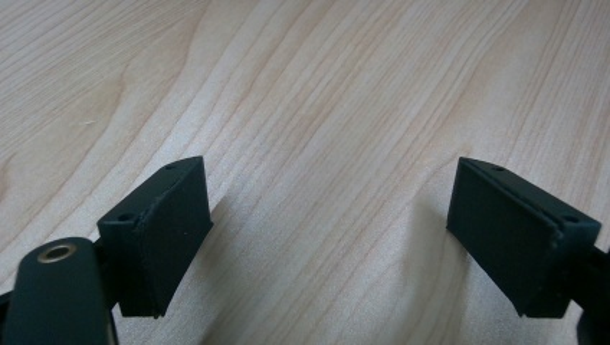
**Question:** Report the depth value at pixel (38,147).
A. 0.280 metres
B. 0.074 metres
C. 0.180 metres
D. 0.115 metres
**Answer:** D

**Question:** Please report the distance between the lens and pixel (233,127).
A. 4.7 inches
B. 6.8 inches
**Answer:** A

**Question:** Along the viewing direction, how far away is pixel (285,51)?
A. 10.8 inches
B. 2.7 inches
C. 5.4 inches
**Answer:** C

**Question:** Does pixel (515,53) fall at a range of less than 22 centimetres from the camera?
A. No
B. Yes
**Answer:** B

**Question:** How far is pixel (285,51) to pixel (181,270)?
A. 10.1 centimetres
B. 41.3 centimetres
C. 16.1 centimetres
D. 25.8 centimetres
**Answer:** A

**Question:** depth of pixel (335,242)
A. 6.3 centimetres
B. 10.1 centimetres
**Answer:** B

